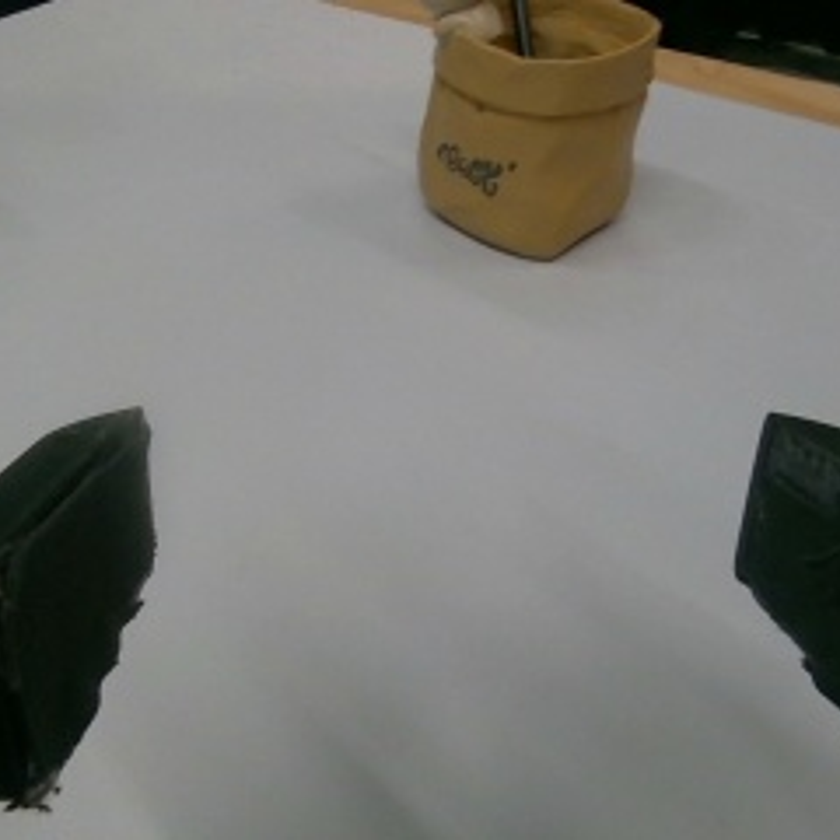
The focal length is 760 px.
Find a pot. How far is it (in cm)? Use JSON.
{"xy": [537, 120], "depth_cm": 25.5}
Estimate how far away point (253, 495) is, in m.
0.222
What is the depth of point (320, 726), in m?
0.173
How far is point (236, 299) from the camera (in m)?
0.289
